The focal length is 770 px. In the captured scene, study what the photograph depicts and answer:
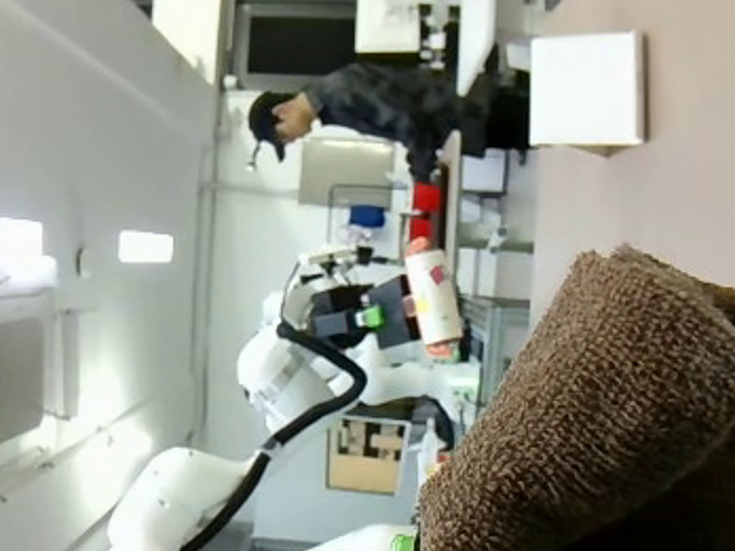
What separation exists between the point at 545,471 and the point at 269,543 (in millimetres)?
6042

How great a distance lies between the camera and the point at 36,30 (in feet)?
10.325

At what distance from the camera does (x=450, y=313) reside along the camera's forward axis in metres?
0.841

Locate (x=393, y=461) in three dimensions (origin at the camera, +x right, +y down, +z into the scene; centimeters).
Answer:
(12.2, 80.3, 328.3)

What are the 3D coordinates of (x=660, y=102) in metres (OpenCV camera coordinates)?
(0.253, -0.152, 0.626)

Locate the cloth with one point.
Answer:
(706, 484)

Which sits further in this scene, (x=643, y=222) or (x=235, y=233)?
(x=235, y=233)

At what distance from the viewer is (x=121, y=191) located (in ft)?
14.348

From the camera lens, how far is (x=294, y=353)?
112.3cm

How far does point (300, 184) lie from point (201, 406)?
1.973 metres

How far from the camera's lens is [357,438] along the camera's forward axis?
3.241m

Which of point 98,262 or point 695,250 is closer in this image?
point 695,250

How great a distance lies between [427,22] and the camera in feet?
16.858

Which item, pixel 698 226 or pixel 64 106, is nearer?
pixel 698 226

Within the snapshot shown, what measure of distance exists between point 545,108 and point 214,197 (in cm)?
559.3

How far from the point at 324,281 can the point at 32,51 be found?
270.4cm

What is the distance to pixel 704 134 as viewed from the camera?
0.533 meters

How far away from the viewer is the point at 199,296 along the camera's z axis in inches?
238.54
